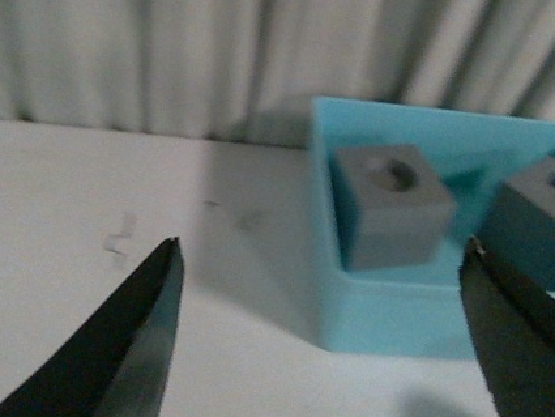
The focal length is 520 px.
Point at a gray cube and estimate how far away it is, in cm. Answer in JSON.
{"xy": [396, 209], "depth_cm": 44.7}
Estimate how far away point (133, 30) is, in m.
0.538
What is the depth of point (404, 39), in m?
0.550
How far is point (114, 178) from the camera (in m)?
0.561
